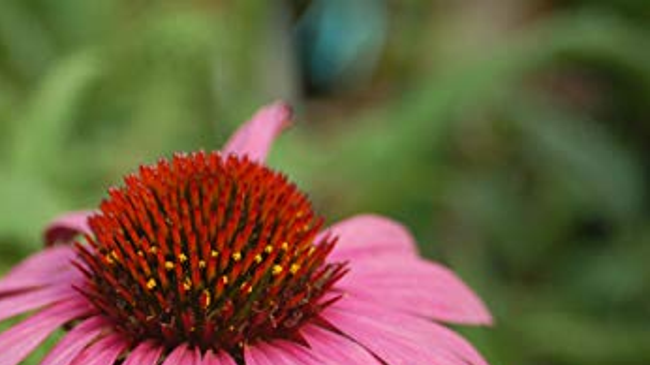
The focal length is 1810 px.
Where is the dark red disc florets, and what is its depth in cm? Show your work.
Pixel: (207, 254)
Opposite edges: (79, 249), (344, 268)
Span in pixels = √((344 − 79)² + (268 − 249)²) = 266 px
Actual span ≈ 3.7 cm
Depth = focal length × actual span / span in pixels = 1810 × 3.7 / 266 = 25.2 cm
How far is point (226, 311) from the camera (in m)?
0.244
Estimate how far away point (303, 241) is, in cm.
25.9
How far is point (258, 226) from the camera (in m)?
0.262
